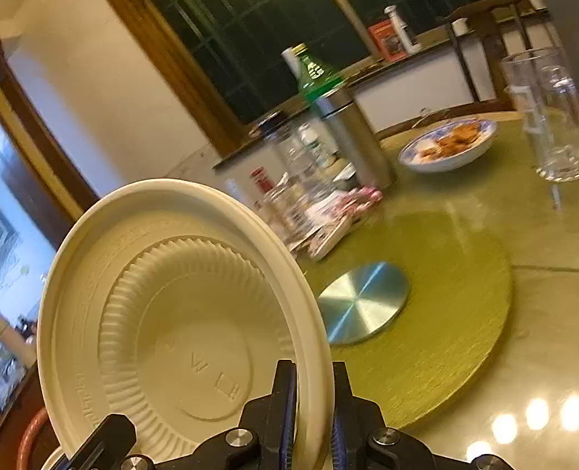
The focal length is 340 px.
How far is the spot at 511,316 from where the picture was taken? 25.3 centimeters
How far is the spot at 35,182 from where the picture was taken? 143.6 centimeters
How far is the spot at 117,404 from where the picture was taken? 14.5 centimeters
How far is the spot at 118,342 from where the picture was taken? 15.5 centimeters
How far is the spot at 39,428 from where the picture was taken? 86.3 centimeters
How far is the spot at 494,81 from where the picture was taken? 110.6 centimeters
